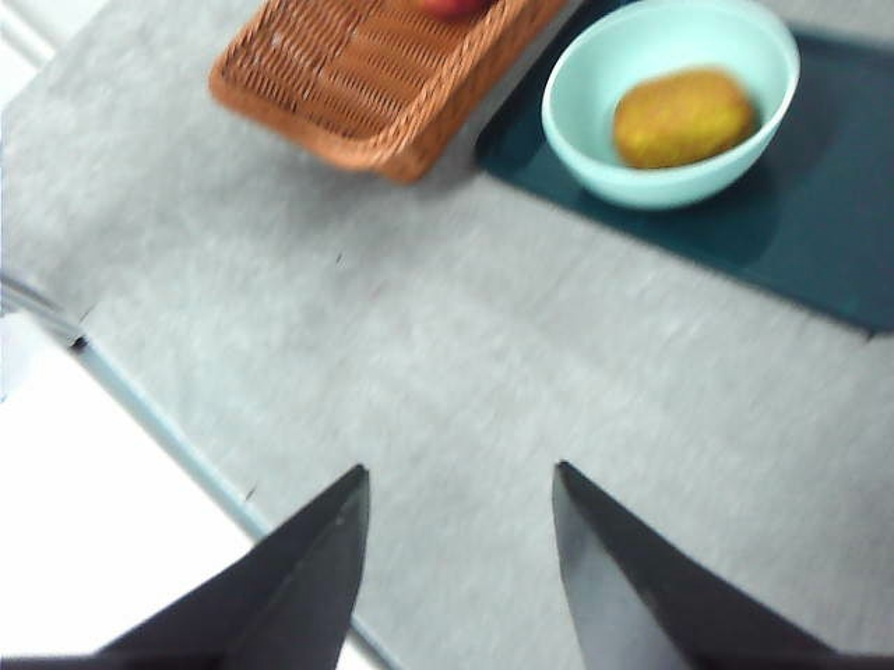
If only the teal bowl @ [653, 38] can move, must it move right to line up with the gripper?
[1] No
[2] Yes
1
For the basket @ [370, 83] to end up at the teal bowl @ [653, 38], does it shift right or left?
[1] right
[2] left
1
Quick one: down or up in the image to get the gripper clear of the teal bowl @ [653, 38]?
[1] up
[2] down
2
